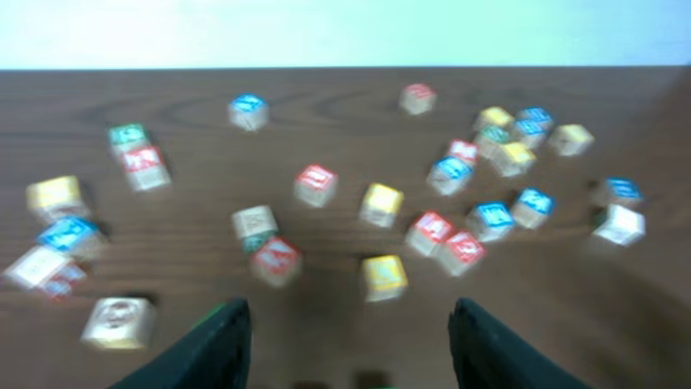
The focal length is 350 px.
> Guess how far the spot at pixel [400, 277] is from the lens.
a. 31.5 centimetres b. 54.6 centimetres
a. 31.5 centimetres
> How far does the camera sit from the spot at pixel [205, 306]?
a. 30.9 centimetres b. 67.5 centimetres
a. 30.9 centimetres
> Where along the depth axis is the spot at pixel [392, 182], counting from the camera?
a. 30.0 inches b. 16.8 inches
b. 16.8 inches
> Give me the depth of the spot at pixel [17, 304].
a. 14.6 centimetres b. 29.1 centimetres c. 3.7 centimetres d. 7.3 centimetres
b. 29.1 centimetres
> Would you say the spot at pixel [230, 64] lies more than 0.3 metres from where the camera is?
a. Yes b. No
a. Yes
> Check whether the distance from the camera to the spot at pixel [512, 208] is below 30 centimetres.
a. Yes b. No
b. No
